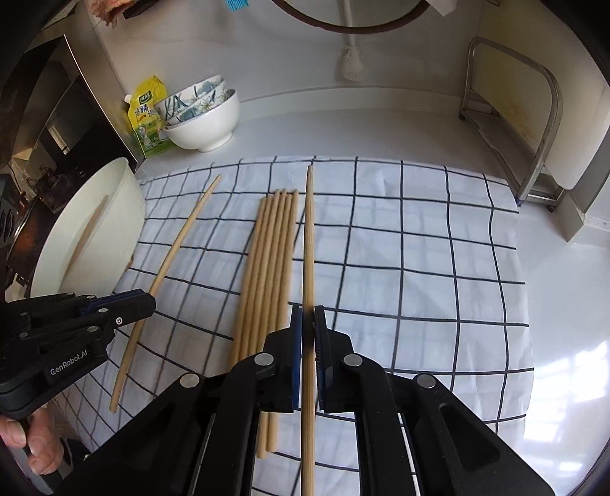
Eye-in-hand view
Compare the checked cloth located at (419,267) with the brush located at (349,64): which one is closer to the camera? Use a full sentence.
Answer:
Depth-wise, of the checked cloth located at (419,267) and the brush located at (349,64), the nearer is the checked cloth.
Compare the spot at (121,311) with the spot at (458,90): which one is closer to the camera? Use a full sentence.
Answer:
Depth-wise, of the spot at (121,311) and the spot at (458,90), the nearer is the spot at (121,311).
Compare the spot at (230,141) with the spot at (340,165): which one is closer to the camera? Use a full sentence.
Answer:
Depth-wise, of the spot at (230,141) and the spot at (340,165), the nearer is the spot at (340,165).
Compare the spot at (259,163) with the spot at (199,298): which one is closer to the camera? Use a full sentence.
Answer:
Depth-wise, of the spot at (259,163) and the spot at (199,298), the nearer is the spot at (199,298).
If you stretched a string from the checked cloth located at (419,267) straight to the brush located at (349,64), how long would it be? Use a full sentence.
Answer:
Measured in 3D, the distance from the checked cloth located at (419,267) to the brush located at (349,64) is 320 mm.
